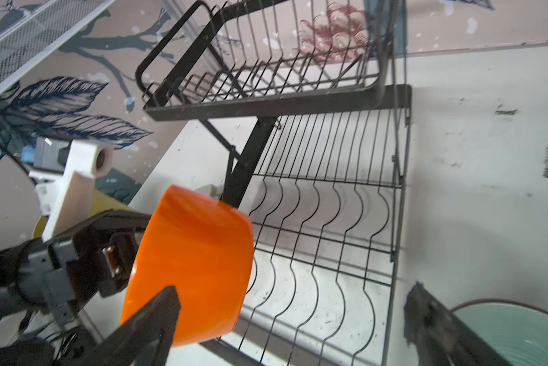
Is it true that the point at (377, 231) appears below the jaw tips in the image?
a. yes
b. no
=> b.
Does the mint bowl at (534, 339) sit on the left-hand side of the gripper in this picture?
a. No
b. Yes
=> a.
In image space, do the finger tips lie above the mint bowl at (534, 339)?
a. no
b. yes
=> b.
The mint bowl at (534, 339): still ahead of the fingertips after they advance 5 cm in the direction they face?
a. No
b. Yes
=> a.
